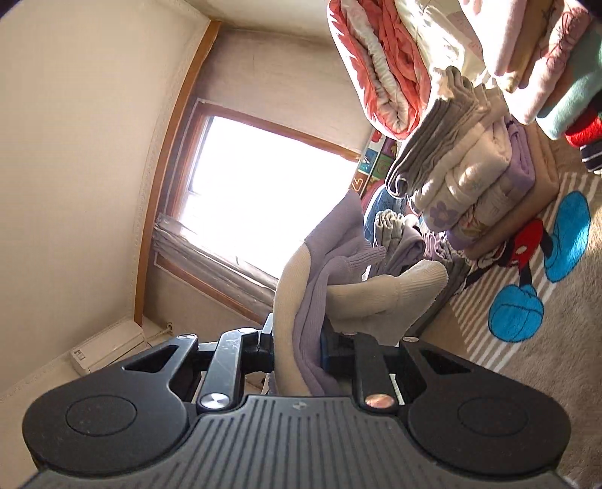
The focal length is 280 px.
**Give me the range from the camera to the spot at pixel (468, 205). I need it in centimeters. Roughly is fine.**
approx. 34 centimeters

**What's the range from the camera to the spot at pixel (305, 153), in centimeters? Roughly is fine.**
approx. 184 centimeters

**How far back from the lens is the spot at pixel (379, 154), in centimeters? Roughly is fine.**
approx. 165 centimeters

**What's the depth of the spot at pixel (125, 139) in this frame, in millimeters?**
approx. 1619 millimeters

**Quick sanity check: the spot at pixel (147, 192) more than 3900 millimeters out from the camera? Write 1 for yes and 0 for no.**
0

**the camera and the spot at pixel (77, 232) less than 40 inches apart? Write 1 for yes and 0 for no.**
0

